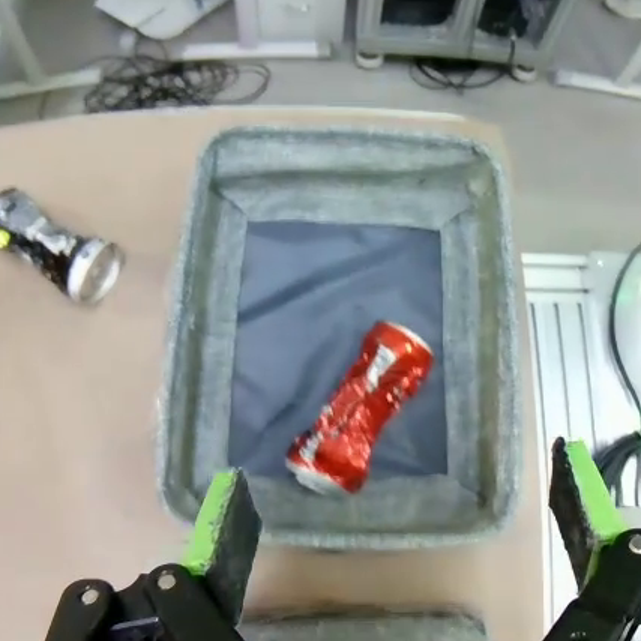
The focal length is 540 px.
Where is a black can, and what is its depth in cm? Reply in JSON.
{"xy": [53, 246], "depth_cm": 36.5}
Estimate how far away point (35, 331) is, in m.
0.394
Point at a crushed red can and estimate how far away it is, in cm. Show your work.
Location: (362, 409)
Edges: (311, 488), (414, 334)
Span in pixels = √((414 − 311)² + (488 − 334)²) = 185 px
Actual span ≈ 12.4 cm
Distance from the camera = focal length × actual span / span in pixels = 540 × 12.4 / 185 = 36.2 cm
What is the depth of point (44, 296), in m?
0.403
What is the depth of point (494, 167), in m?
0.386
